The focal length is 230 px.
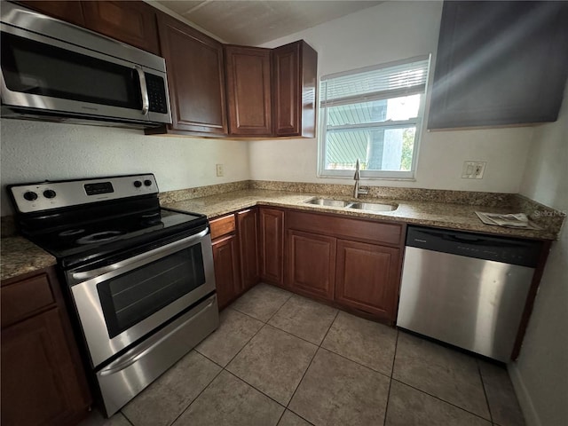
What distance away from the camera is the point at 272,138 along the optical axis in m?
2.29

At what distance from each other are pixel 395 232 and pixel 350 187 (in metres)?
0.75

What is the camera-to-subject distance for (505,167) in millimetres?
1604

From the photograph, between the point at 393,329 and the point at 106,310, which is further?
the point at 393,329

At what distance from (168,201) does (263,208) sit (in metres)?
0.81

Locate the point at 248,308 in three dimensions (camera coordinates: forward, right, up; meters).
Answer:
(1.98, -0.31, -0.83)

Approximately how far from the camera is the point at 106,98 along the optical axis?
121 cm

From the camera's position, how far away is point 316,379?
4.45ft

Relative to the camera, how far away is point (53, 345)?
966 mm

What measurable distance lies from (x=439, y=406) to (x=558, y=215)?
114 cm

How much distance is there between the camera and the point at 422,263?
1.48 m

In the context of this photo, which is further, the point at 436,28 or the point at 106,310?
the point at 436,28

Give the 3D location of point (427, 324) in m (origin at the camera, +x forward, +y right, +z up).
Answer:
(1.55, 0.98, -0.76)

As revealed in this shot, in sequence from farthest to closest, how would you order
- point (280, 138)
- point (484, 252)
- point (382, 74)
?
point (280, 138)
point (382, 74)
point (484, 252)

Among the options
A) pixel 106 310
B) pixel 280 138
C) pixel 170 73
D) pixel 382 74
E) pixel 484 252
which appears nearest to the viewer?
pixel 106 310

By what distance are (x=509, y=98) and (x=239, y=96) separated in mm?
1840

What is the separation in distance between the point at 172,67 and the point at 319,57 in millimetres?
1301

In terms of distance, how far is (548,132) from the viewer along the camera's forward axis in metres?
1.31

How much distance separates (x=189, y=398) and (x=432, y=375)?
1.41 m

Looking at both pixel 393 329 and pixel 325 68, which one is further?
pixel 325 68

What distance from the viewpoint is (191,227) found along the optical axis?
56.4 inches

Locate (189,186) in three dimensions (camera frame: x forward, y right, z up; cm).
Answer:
(212, -88, 24)

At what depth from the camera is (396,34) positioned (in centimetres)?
178
